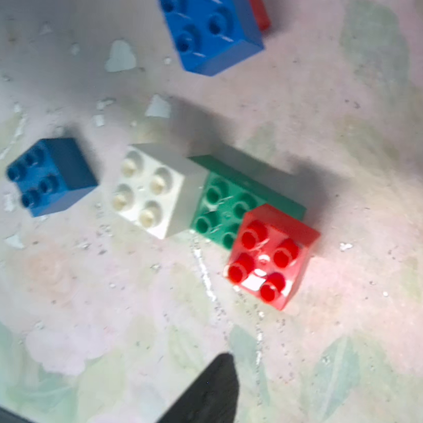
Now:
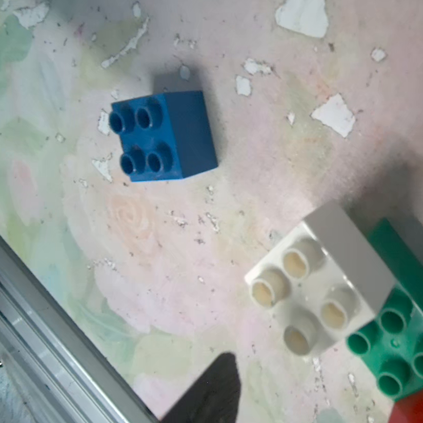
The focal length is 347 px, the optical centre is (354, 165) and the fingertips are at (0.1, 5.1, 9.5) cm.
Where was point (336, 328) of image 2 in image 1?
[182, 216]
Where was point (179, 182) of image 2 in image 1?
[74, 212]
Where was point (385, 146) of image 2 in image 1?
[191, 110]
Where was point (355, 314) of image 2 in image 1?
[176, 187]
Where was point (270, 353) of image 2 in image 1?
[179, 311]
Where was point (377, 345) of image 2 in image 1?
[218, 225]
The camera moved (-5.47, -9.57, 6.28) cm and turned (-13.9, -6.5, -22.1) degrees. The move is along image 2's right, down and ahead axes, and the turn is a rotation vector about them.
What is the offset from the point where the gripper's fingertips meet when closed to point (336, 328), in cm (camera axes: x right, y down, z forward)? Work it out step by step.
Same point in image 1: (182, 216)
Lens distortion: small
With the camera's turn undone = (182, 216) rotated by (13.9, 6.5, 22.1) degrees = (235, 74)
Parallax in y = 74 − 328 = -254 px
Pixels from centre = 74 − 165 = -91 px
Depth = (focal length × move down − pixels from centre × move ahead) ÷ parallax = (347 × (-9.57) − (-91) × 6.28) ÷ (-254) = (-3320.79 − (-571.48)) ÷ (-254) = -2749.31 ÷ (-254) = 10.8 cm
Right of the camera ≈ -0.6 cm
Down from the camera ≈ 4.7 cm
Offset = (right, down, depth) − fingertips = (-0.6, 4.7, 10.8) − (0.1, 5.1, 9.5) = (-0.7, -0.4, 1.3) cm
Between the fingers? maybe
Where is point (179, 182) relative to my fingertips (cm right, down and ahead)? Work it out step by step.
Same point in image 1: (74, 212)
Lens distortion: small
With the camera's turn undone = (74, 212) rotated by (13.9, 6.5, 22.1) degrees = (144, 32)
Parallax in y = 32 − 182 = -150 px
Pixels from centre = 32 − 165 = -133 px
Depth = (focal length × move down − pixels from centre × move ahead) ÷ parallax = (347 × (-9.57) − (-133) × 6.28) ÷ (-150) = (-3320.79 − (-835.24)) ÷ (-150) = -2485.55 ÷ (-150) = 16.6 cm
Right of the camera = (x − centre x) × depth ÷ focal length = (179 − 354) × 16.6 ÷ 347 = -8.4 cm
Down from the camera = (y − centre y) × depth ÷ focal length = (182 − 165) × 16.6 ÷ 347 = 0.8 cm
Offset = (right, down, depth) − fingertips = (-8.4, 0.8, 16.6) − (0.1, 5.1, 9.5) = (-8.5, -4.3, 7.1) cm
Between the fingers? no
